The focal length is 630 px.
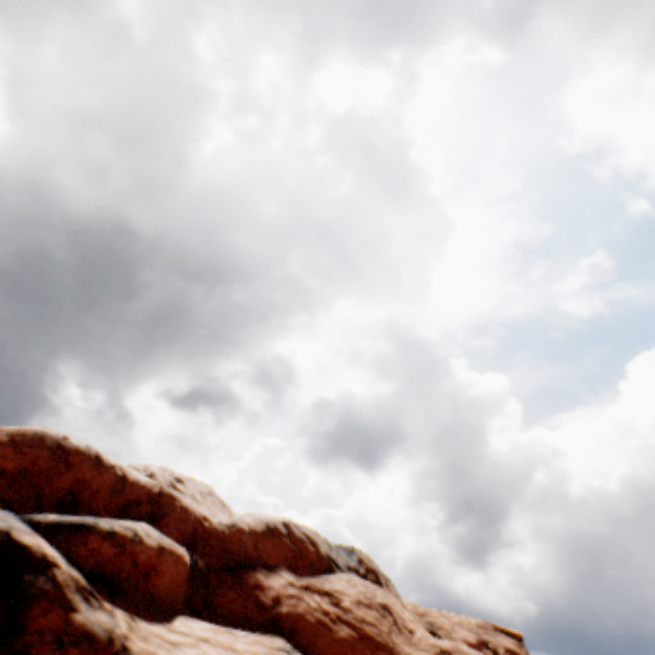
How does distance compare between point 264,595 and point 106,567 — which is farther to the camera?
point 264,595

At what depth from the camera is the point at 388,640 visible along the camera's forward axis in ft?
97.3

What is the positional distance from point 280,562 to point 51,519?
41.1 feet

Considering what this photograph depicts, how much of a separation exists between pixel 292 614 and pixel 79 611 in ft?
36.9

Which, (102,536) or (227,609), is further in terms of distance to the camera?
(227,609)

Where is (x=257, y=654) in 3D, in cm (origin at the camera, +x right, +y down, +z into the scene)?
(-272, 1264, 2356)

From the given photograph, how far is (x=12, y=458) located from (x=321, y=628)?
1554cm

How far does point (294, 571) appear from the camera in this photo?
104 feet

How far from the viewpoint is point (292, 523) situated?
113ft

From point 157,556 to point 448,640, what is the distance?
20.8 meters

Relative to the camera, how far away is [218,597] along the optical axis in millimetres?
27646

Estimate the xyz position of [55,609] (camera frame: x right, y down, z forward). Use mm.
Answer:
(-8486, 8872, 19128)

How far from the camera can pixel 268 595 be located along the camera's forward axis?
2869 centimetres

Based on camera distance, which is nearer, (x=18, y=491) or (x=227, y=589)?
(x=18, y=491)

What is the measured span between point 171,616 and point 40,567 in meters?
5.72

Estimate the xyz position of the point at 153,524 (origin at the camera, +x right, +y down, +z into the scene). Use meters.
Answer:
(-7.97, 9.16, 28.21)

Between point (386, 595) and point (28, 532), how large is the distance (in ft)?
63.4

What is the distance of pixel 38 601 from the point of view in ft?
62.7

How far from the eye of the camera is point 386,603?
3225cm

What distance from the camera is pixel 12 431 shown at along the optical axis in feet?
91.3

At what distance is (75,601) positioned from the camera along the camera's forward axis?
65.1 ft

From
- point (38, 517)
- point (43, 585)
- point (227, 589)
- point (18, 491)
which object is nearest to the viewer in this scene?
point (43, 585)

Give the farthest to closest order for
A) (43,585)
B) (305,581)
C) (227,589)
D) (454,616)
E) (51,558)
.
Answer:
(454,616), (305,581), (227,589), (51,558), (43,585)
